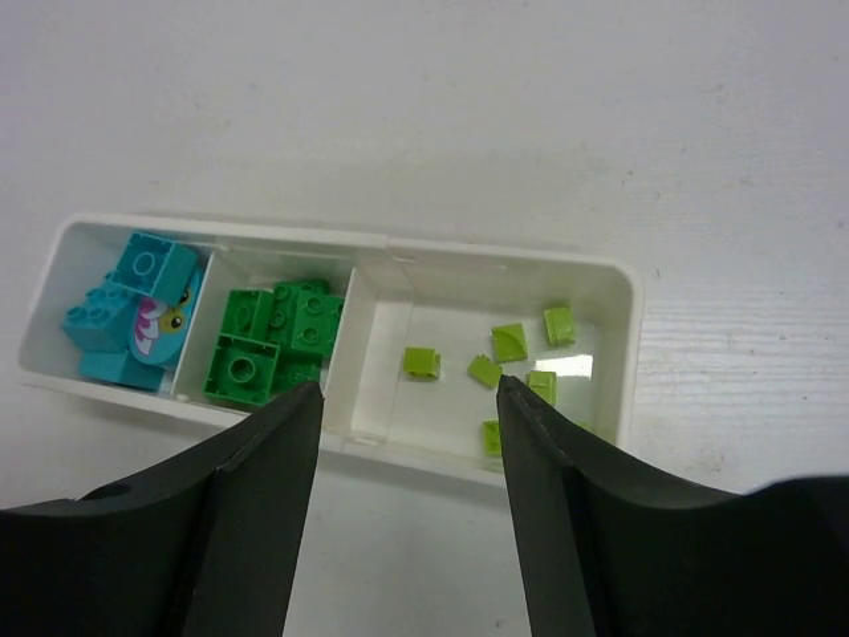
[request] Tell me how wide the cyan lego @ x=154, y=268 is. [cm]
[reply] 3.7 cm
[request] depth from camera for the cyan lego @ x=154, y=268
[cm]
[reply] 27.4 cm
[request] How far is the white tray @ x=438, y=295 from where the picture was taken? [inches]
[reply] 11.2 in
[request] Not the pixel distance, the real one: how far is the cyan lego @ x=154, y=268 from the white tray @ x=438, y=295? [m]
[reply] 0.150 m
